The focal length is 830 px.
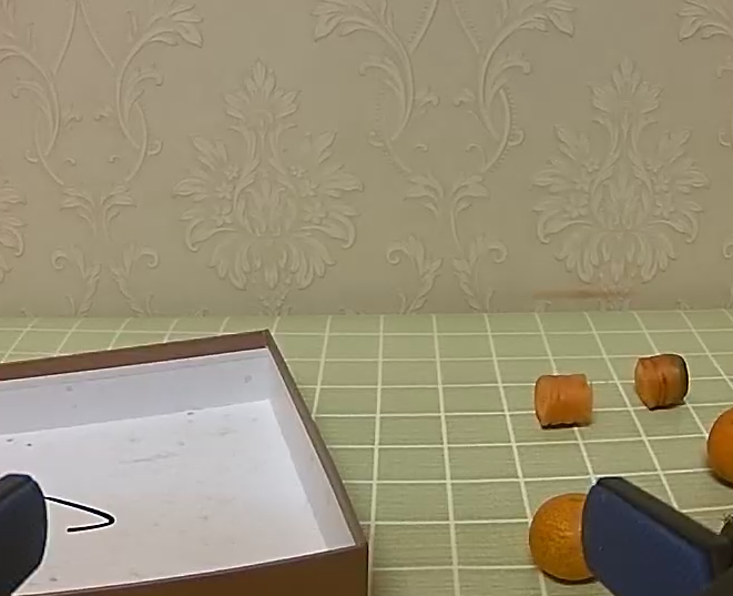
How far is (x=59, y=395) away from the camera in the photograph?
0.46m

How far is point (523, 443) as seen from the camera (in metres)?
0.45

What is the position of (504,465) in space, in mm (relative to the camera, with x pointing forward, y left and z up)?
(433, -74, -89)

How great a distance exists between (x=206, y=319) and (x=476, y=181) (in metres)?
0.23

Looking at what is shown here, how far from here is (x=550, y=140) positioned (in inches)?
23.44

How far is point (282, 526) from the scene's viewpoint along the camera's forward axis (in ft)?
1.26

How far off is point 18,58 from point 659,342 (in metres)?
0.52

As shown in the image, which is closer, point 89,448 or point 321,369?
point 89,448

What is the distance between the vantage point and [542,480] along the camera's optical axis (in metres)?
0.42

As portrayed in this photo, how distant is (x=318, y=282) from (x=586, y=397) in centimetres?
25.2

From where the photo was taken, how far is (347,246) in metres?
0.63

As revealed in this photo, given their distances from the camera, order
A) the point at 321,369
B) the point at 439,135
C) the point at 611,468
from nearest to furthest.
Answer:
1. the point at 611,468
2. the point at 321,369
3. the point at 439,135

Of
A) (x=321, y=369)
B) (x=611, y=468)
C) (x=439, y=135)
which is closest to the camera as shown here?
(x=611, y=468)

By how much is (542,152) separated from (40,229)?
39.7 centimetres

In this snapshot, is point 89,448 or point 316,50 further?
point 316,50

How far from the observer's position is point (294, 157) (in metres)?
0.60

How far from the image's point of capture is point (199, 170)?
60.8 centimetres

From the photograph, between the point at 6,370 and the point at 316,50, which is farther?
the point at 316,50

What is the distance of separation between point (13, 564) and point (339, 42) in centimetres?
50.6

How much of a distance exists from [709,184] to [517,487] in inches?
12.79

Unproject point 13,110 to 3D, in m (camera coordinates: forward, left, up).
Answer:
(0.592, 0.274, 0.146)

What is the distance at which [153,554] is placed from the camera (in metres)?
0.36

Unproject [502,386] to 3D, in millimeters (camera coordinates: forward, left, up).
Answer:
(511, -85, -55)
